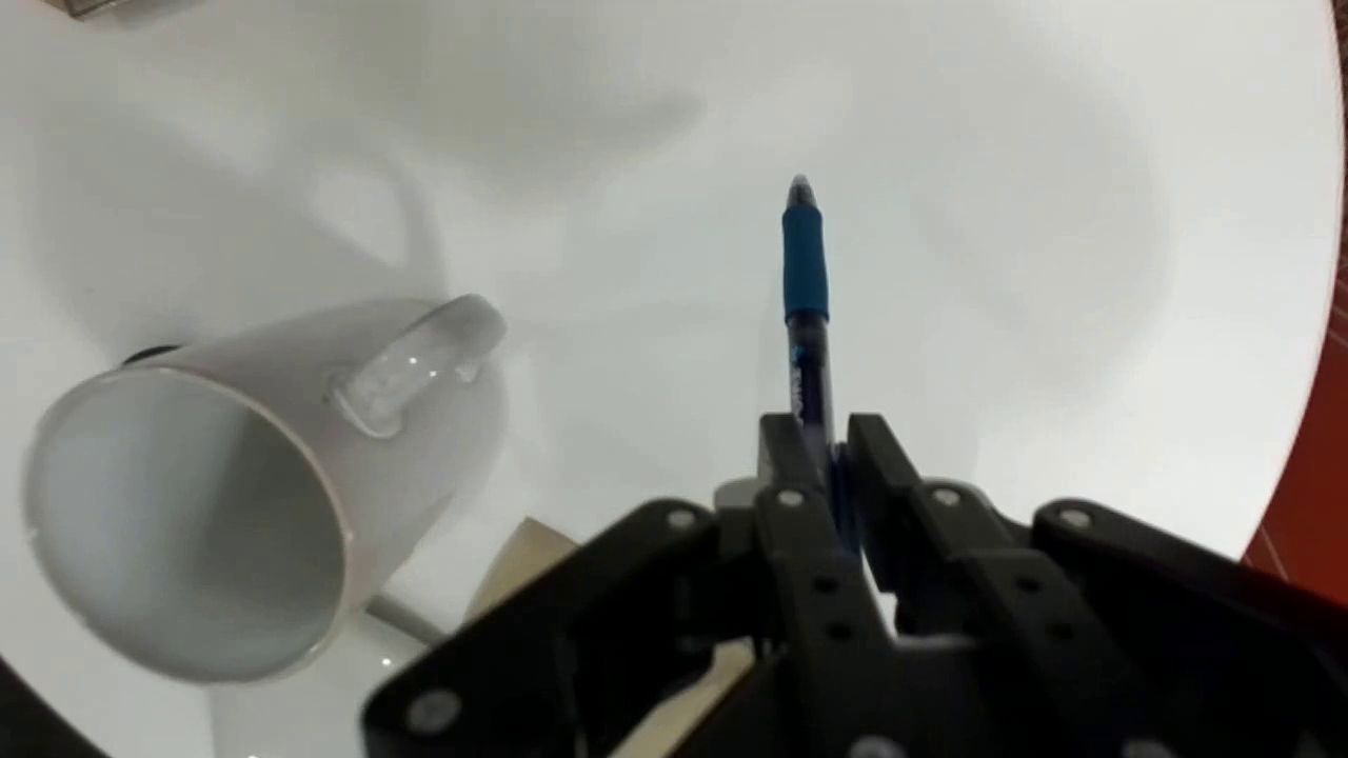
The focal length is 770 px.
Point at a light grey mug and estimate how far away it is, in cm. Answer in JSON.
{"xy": [359, 454], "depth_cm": 19.6}
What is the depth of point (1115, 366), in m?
0.289
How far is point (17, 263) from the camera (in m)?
0.306
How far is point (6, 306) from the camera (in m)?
0.312
